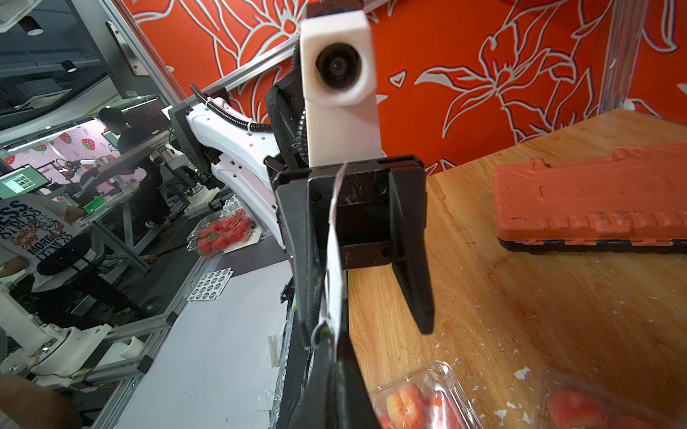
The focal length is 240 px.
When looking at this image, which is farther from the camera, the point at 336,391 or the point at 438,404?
the point at 438,404

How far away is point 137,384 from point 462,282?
731mm

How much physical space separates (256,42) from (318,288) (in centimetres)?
65.4

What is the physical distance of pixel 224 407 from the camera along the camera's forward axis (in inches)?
16.62

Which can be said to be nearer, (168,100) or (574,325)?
(574,325)

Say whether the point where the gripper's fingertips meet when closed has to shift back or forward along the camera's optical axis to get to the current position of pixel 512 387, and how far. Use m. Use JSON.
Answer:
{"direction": "forward", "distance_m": 0.199}

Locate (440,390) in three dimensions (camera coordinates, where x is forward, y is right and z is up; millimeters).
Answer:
(262, 114, -185)

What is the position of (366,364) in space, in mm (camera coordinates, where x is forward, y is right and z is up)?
(381, 48, -230)

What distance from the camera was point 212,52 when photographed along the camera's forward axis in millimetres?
593

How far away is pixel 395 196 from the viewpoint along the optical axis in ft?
0.434

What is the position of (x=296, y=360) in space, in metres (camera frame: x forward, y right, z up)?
(0.432, -0.071, -0.255)

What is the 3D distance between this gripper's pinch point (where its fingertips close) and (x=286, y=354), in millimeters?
420

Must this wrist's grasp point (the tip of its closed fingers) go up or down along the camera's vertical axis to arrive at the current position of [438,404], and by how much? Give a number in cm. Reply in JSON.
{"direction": "down", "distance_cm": 14.4}

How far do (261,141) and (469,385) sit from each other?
42.1cm

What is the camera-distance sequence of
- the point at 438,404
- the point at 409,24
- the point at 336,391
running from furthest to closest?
the point at 409,24
the point at 438,404
the point at 336,391

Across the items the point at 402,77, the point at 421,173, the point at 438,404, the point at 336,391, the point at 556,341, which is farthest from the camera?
the point at 402,77

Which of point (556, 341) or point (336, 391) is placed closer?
point (336, 391)

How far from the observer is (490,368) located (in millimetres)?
315

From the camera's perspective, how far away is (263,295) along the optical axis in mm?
601

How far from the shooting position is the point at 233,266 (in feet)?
2.497

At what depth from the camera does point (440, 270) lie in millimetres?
453

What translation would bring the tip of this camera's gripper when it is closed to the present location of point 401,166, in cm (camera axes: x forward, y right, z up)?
(5.3, 3.9, 7.5)

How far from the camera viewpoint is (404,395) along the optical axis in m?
0.272

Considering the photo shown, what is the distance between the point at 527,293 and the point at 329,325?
41.6cm

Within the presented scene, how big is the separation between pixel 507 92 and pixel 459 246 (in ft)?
1.430

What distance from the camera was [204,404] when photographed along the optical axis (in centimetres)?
44.2

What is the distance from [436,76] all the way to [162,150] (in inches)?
35.03
